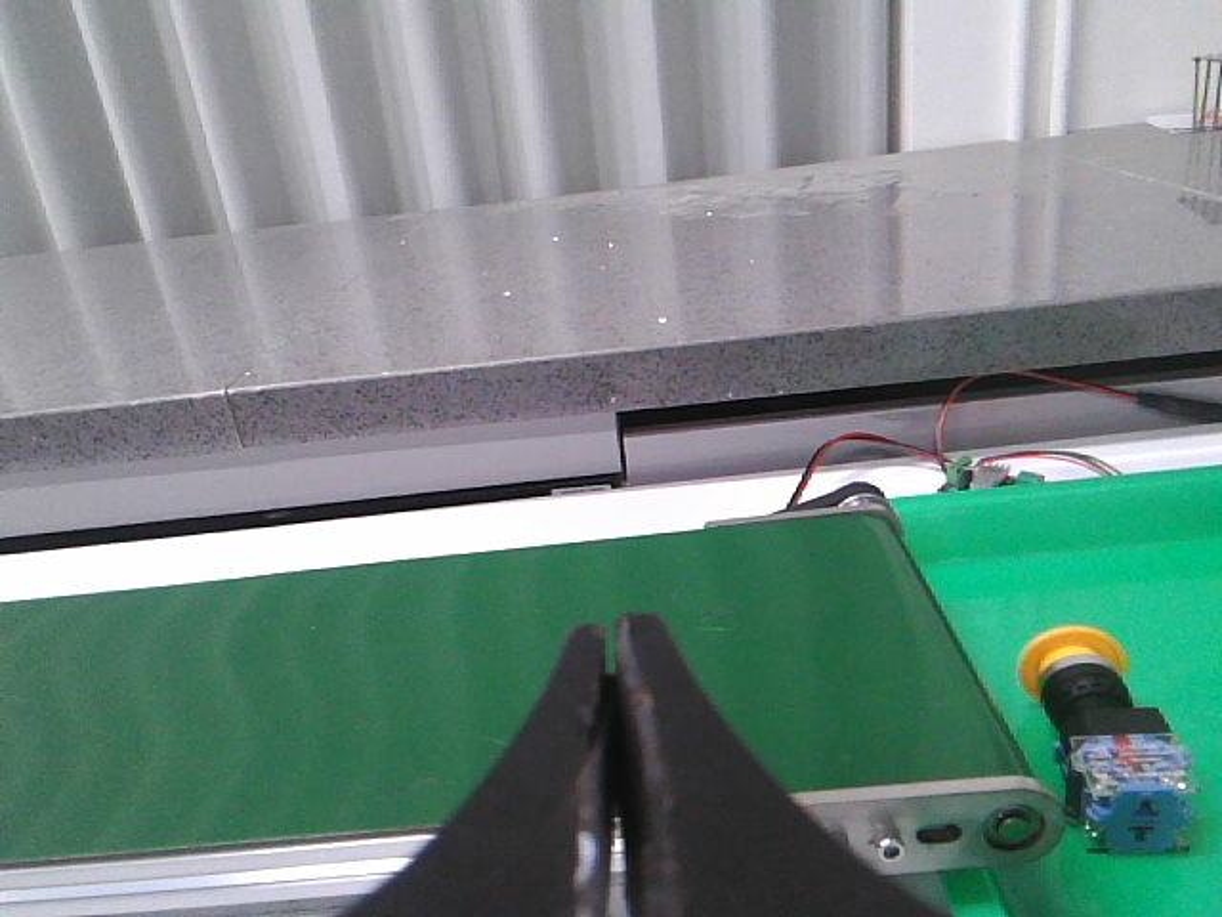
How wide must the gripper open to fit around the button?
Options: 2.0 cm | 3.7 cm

3.7 cm

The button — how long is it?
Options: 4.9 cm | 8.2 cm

8.2 cm

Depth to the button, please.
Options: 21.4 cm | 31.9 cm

31.9 cm

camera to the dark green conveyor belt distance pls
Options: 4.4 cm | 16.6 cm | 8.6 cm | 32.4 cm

32.4 cm

